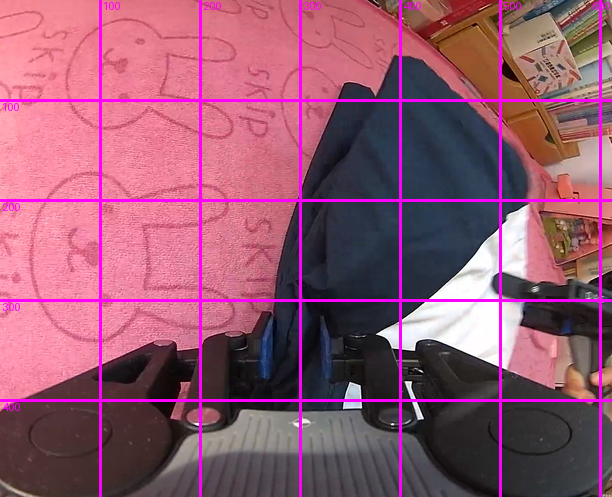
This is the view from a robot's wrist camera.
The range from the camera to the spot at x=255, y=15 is 19.3 cm.
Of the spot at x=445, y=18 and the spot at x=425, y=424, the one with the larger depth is the spot at x=445, y=18.
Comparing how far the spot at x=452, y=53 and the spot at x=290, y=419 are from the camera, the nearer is the spot at x=290, y=419.
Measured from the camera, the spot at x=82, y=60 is 12.3 cm away.
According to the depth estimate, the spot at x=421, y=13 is 29.1 cm from the camera.
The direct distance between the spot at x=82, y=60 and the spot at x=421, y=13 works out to 35.0 cm.
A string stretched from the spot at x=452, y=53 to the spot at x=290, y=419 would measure 46.0 cm.
